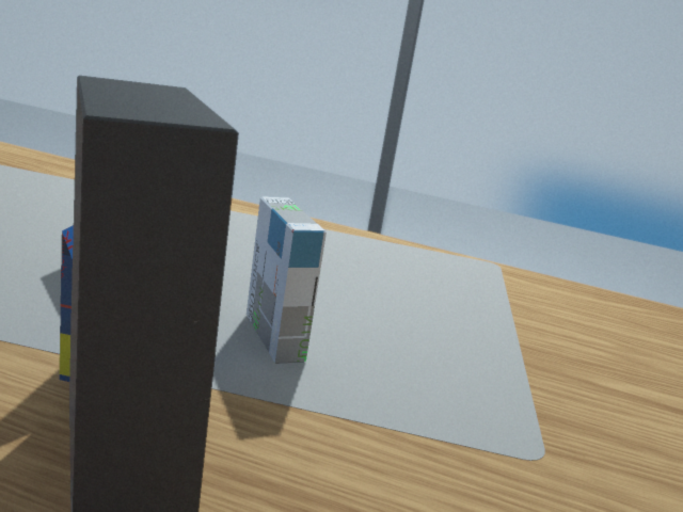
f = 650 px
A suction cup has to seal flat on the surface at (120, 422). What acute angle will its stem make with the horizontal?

0 deg.

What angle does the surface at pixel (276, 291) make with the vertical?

0 deg.

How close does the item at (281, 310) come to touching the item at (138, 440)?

6 cm.

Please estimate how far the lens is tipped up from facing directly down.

71 deg.

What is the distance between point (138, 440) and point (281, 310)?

14 cm.

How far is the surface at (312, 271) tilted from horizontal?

90 deg.

